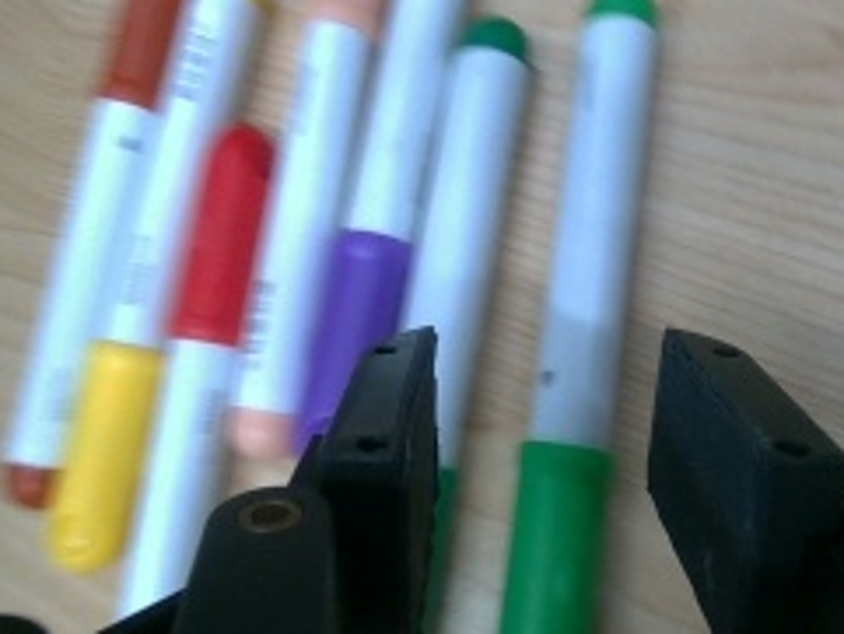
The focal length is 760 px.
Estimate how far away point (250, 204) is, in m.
0.16
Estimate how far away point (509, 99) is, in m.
0.15
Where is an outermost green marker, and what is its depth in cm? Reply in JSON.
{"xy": [579, 345], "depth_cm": 13.6}
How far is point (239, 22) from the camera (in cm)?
16.7
